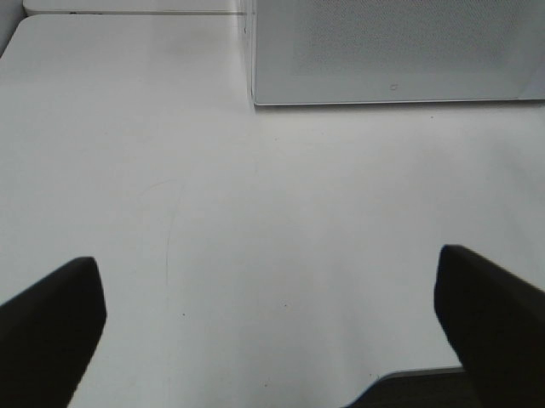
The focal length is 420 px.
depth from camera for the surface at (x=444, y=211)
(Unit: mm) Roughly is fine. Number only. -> 455
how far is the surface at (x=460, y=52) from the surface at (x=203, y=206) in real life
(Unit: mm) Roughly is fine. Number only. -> 352
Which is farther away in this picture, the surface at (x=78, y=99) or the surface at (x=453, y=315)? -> surface at (x=78, y=99)
